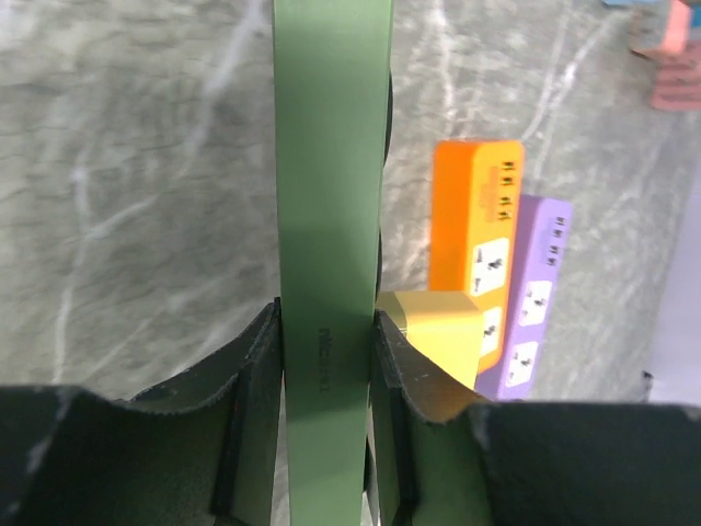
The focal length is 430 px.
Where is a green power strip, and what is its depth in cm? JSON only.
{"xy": [332, 43], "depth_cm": 10.1}
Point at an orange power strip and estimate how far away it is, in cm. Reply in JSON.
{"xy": [475, 174], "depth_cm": 24.6}
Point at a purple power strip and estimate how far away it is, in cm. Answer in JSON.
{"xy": [543, 218], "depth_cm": 30.3}
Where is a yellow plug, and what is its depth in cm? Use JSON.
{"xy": [441, 323], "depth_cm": 15.9}
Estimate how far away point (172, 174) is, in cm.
17.5
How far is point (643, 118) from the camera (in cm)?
43.3
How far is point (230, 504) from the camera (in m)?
0.072
